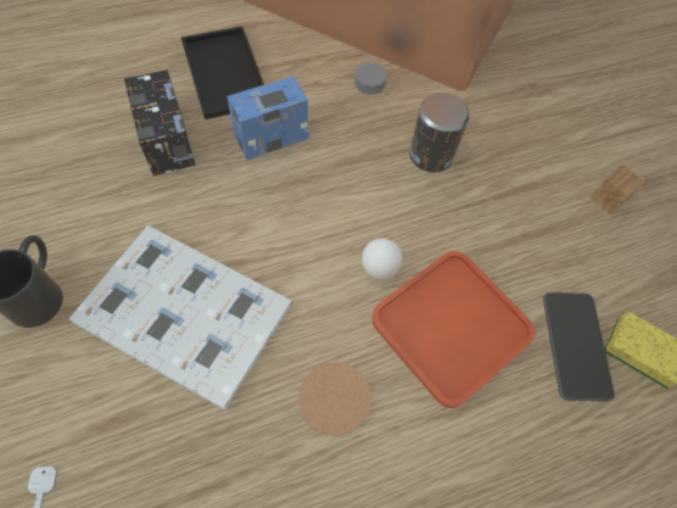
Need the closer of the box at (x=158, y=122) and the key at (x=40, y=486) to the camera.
key
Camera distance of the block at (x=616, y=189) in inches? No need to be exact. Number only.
32
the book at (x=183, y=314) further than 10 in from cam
yes
